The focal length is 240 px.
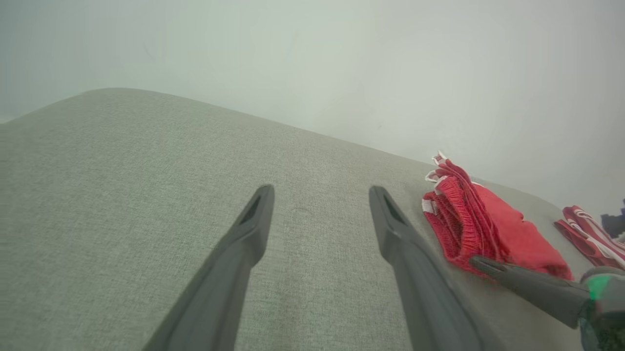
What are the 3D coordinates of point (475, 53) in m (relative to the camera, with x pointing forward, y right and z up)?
(0.544, 0.387, 0.316)

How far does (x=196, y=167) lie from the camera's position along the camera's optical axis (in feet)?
0.847

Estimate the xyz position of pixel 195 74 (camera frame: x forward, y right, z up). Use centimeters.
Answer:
(56.2, -28.7, 27.0)

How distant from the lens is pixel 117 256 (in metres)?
0.167

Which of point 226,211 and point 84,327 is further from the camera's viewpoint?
point 226,211

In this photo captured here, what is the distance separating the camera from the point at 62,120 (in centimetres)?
27.7

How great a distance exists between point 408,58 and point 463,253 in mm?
494

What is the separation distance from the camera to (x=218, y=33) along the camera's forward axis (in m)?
0.517

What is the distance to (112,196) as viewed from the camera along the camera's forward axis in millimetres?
202

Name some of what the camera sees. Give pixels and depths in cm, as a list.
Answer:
- garment (488,229): 23.4 cm

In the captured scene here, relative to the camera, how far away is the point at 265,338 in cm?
15.6

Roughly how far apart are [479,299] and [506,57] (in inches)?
24.13

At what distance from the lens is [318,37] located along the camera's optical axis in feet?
1.725

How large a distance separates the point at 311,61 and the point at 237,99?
20.9cm

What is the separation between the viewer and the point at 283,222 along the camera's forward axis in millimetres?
229

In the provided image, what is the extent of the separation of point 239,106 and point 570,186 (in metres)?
1.110

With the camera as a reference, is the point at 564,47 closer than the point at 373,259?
No

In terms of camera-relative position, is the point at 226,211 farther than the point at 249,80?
No
